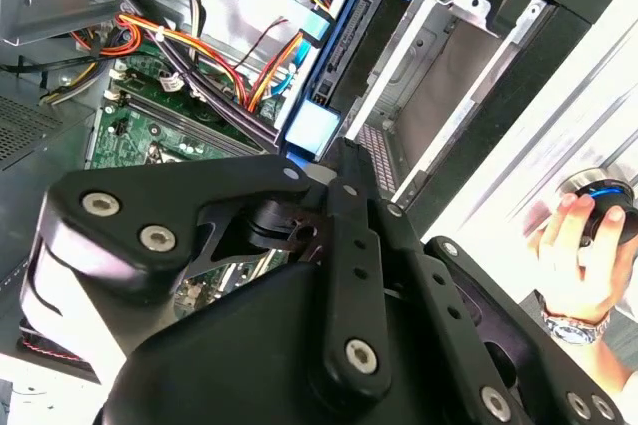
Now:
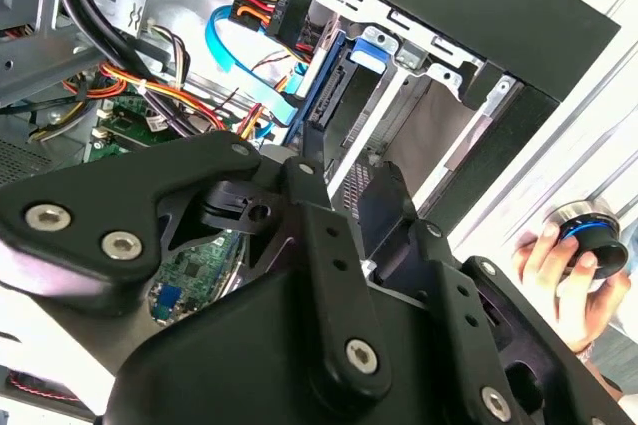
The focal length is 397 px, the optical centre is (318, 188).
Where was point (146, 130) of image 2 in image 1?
[159, 91]
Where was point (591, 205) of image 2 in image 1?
[605, 172]
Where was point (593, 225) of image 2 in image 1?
[607, 191]
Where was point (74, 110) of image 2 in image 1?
[86, 72]
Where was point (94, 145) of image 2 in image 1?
[105, 110]
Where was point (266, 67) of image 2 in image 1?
[280, 28]
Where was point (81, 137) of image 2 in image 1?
[92, 102]
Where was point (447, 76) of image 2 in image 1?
[475, 3]
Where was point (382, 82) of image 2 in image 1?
[408, 13]
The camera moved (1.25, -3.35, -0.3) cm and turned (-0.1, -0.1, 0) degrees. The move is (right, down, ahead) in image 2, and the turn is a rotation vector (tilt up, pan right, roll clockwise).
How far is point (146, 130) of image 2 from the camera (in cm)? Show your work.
Match in image 1: (159, 91)
Lens distortion: small
Without the rotation = (159, 91) rotated by (0.1, 0.1, 0) degrees = (160, 90)
Disparity in y = 90 − 130 = -40 px
Pixels from centre = 90 − 188 = -98 px
Depth = (focal length × move down − pixels from centre × move ahead) / disparity = (397 × (-3.35) − (-98) × (-0.3)) / (-40) = (-1329.95 − 29.4) / (-40) = -1359.35 / (-40) = 34.0 cm
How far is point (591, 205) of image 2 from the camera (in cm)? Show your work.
Match in image 1: (605, 172)
Lens distortion: small
Without the rotation = (605, 172) rotated by (0.1, 0.1, 0) degrees = (606, 171)
Disparity in y = 171 − 205 = -34 px
Pixels from centre = 171 − 188 = -17 px
Depth = (focal length × move down − pixels from centre × move ahead) / disparity = (397 × (-3.35) − (-17) × (-0.3)) / (-34) = (-1329.95 − 5.1) / (-34) = -1335.05 / (-34) = 39.3 cm
